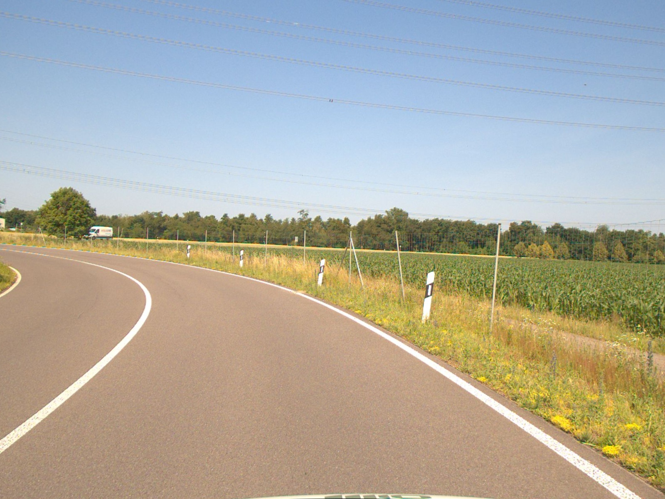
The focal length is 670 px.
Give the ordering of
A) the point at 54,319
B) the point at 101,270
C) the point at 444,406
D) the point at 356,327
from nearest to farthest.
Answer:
1. the point at 444,406
2. the point at 356,327
3. the point at 54,319
4. the point at 101,270

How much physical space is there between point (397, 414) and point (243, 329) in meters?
6.47

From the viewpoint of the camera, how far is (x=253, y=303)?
17528 millimetres

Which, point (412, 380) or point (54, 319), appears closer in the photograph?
point (412, 380)

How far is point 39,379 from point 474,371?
523cm

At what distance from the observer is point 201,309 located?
16.3 meters

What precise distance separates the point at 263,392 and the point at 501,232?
6232mm

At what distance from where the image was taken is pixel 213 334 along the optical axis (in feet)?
38.6

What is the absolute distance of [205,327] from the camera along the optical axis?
12.8 m

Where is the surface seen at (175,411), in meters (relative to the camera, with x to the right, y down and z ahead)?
(-1.50, 1.48, 6.45)

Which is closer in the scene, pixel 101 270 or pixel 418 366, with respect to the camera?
pixel 418 366

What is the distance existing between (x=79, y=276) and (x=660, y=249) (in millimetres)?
27099

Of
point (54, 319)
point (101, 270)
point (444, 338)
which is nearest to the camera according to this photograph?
point (444, 338)

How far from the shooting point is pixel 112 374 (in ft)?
27.0

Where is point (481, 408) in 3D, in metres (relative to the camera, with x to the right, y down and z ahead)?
(1.42, 1.44, 6.37)

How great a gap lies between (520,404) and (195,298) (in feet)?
45.1

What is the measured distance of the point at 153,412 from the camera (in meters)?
6.38

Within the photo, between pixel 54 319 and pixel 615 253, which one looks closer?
pixel 615 253

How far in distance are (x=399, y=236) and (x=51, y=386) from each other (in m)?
10.4

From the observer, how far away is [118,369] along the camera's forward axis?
28.2ft

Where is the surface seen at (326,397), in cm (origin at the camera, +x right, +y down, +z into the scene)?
(-6, 144, 686)

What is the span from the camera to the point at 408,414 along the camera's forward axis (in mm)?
6212

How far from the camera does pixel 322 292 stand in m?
19.2
